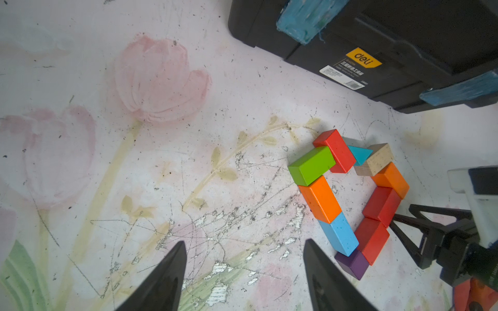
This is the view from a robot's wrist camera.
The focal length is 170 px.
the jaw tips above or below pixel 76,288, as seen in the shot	Above
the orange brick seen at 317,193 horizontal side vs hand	Right
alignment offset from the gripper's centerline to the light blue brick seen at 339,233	Right: 14 cm, down: 13 cm
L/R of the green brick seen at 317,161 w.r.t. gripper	Right
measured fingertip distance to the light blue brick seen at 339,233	22 cm
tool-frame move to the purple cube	Right: 16 cm, down: 16 cm, forward: 10 cm
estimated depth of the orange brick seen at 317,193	25 cm
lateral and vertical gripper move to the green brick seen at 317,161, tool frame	Right: 10 cm, down: 4 cm
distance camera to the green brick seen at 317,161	25 cm
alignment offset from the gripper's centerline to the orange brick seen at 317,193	Right: 10 cm, down: 7 cm
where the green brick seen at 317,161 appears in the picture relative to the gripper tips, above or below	Above
